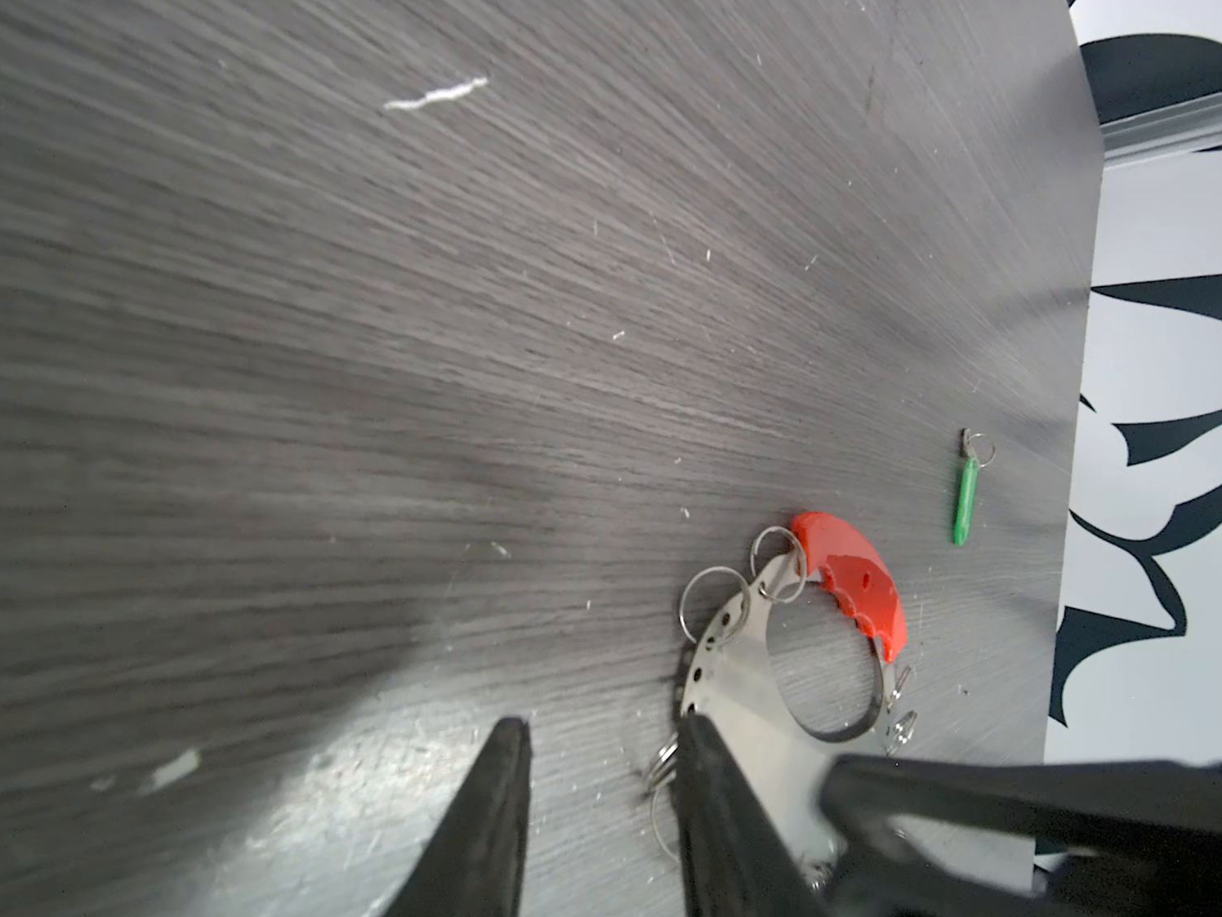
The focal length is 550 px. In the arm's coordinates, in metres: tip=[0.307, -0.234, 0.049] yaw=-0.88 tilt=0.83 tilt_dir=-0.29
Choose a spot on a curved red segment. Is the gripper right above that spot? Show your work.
Curved red segment: at (854, 575)
Where the gripper would land: (495, 684)
Offset right in the picture ≈ 0.160 m
Offset up in the picture ≈ -0.005 m, after correcting for the viewing angle (in raw pixels, the point is above the landing spot)
Picture right, in the arm's axes = (cos(yaw), sin(yaw)) = (cos(-0.88), sin(-0.88)) = (0.637, -0.771)
Picture up, in the arm's axes = (-sin(yaw), cos(yaw)) = (0.771, 0.637)
Move = offset right * picture right + offset up * picture up = 0.160 * (0.637, -0.771) + (-0.005) * (0.771, 0.637) = (0.098, -0.127) m
New position = tip + move = (0.307, -0.234) + (0.098, -0.127) = (0.405, -0.361) m
Distance to move = sqrt(0.098^2 + (-0.127)^2) = 0.160 m
Lined up (within 0.02 m)? 0.160 >= 0.02, so no
